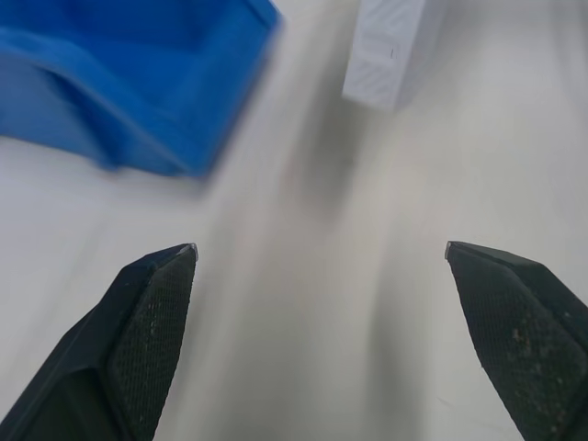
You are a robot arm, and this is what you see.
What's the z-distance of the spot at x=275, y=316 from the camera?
The distance between the lens and the spot at x=275, y=316 is 6 in.
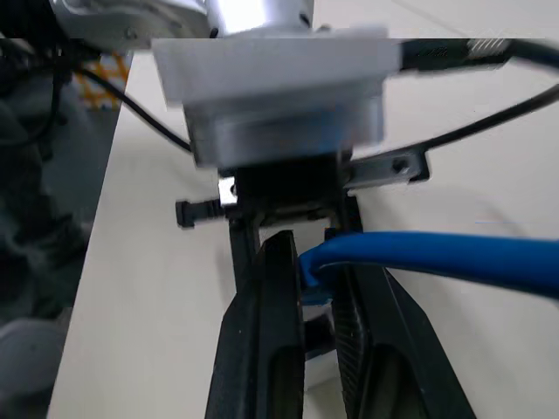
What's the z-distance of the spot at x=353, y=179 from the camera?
The distance between the lens and the spot at x=353, y=179 is 5 in.
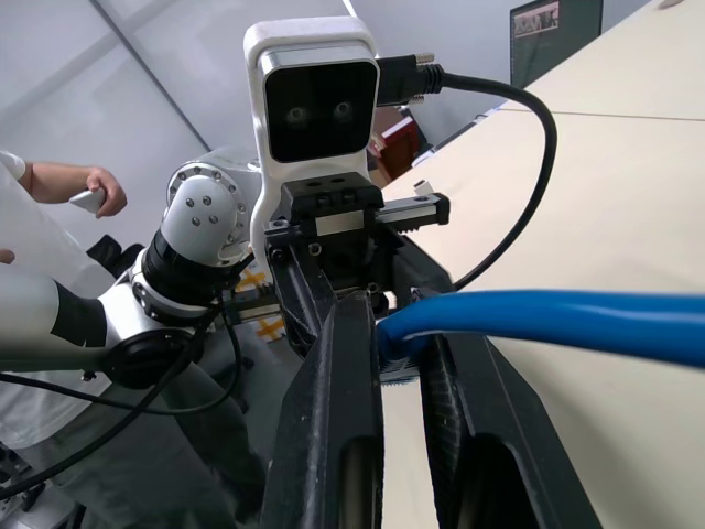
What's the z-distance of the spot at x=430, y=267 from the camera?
The distance between the lens and the spot at x=430, y=267 is 6 in.
